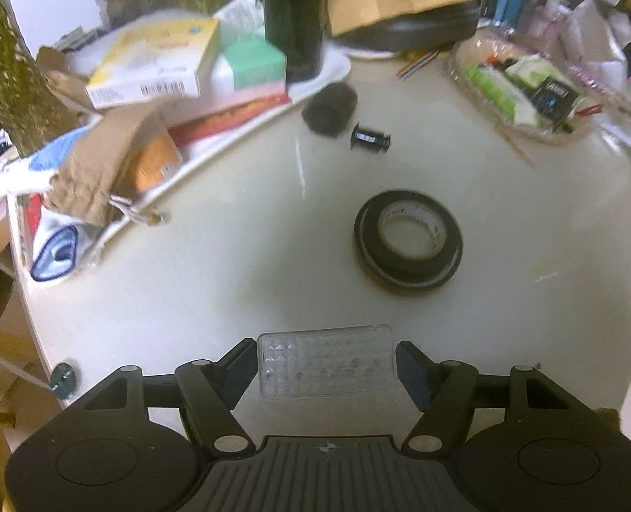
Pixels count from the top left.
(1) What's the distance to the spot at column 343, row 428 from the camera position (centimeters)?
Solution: 19.3 centimeters.
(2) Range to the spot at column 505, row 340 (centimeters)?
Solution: 21.6 centimeters.
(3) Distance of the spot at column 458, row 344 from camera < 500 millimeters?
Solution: Yes.
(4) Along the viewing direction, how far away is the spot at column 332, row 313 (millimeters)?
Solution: 229 millimeters.
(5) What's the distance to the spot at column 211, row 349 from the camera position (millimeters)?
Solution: 217 millimeters.
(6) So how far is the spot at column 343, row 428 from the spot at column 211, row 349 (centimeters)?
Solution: 10.6 centimeters.
